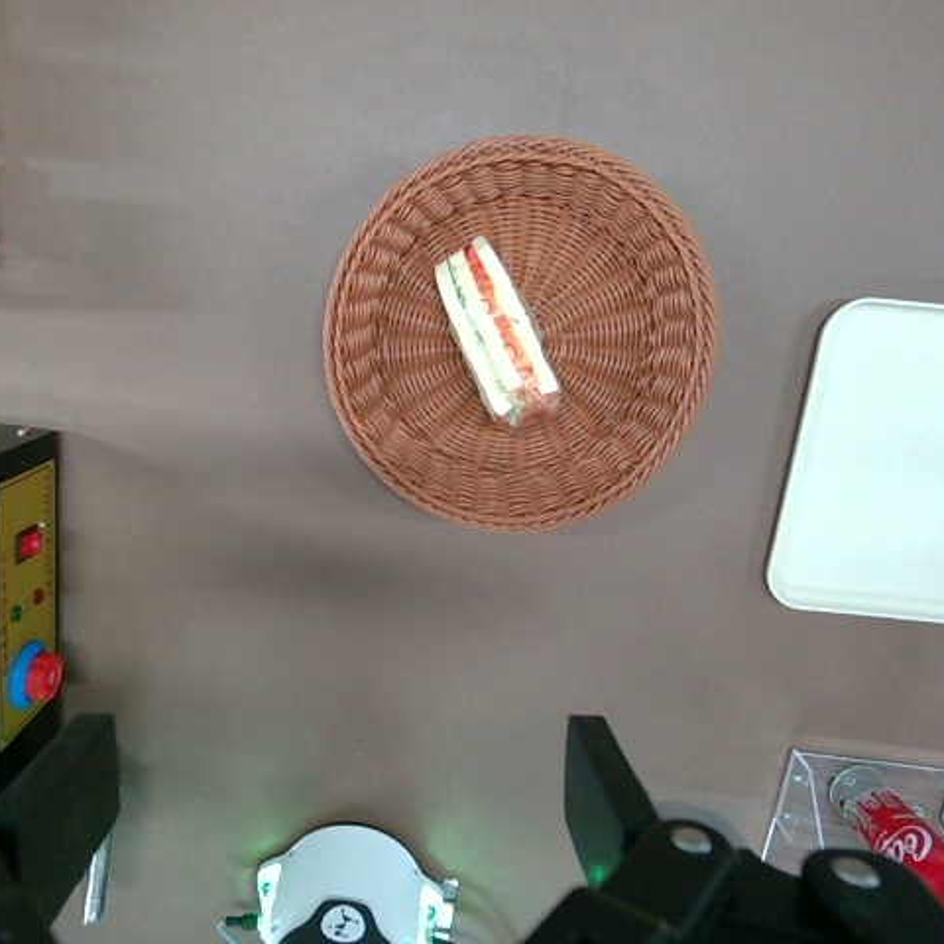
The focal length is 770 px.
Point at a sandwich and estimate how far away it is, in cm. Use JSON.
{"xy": [498, 335], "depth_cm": 52.8}
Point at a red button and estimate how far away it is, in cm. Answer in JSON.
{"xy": [30, 543], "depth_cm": 63.1}
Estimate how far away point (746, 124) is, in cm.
57.4
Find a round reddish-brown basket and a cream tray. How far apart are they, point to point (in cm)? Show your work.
Round reddish-brown basket: pixel (382, 402), depth ≈ 62.6 cm
Cream tray: pixel (911, 461), depth ≈ 63.0 cm
Gap in the image plane ≈ 44.2 cm
Depth gap = 63.0 - 62.6 = 0.4 cm
Total distance = √(gap in the image plane² + depth gap²) = √(44.2² + 0.4²) = 44.2 cm
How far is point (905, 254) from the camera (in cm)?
59.1
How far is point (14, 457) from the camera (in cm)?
59.2
